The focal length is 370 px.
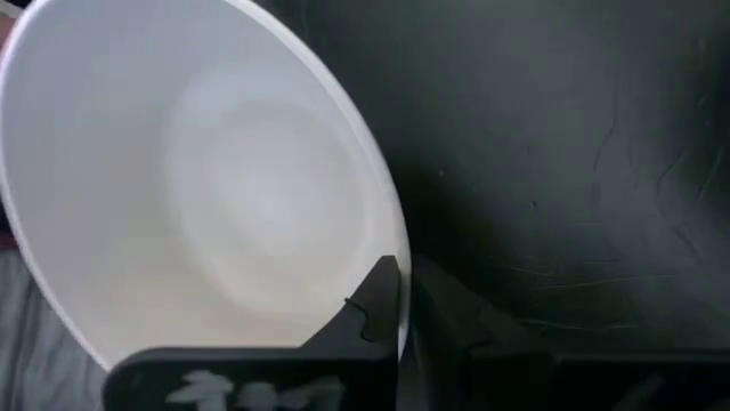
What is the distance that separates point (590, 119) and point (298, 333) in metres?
0.154

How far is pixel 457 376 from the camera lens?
62 millimetres

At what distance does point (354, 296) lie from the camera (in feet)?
0.254

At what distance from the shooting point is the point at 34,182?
0.490ft

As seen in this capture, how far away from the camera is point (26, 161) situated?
146mm

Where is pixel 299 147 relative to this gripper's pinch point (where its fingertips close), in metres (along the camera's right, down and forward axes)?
(-0.039, -0.043, 0.047)

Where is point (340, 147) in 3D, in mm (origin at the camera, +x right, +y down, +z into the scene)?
(-10, -24, 149)

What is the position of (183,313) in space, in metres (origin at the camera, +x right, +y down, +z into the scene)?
(-0.086, 0.050, 0.171)

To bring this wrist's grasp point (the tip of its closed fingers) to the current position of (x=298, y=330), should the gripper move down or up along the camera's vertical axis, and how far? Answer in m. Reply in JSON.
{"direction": "down", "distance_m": 0.037}

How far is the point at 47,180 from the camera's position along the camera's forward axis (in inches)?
5.99

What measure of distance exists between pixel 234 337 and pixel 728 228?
7.80 inches

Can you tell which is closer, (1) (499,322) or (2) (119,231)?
(1) (499,322)

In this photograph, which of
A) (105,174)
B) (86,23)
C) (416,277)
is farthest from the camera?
(105,174)

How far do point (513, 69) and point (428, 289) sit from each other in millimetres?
124

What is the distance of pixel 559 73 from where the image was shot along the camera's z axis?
15.5 cm

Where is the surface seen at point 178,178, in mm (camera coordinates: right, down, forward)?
(-90, -13, 175)

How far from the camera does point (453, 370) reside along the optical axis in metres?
0.065

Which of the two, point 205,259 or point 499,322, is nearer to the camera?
point 499,322

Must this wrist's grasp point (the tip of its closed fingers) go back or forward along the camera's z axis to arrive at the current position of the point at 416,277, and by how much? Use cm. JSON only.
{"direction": "back", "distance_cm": 2.1}

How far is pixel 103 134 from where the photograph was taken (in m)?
0.159

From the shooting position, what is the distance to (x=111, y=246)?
0.550ft

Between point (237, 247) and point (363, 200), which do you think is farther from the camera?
point (237, 247)

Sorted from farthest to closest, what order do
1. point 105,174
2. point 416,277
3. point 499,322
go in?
point 105,174 > point 416,277 > point 499,322

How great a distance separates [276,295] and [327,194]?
56 mm

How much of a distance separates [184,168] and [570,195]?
17.4cm

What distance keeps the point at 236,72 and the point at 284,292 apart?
9.9cm

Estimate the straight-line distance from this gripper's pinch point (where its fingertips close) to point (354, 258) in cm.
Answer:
5.3
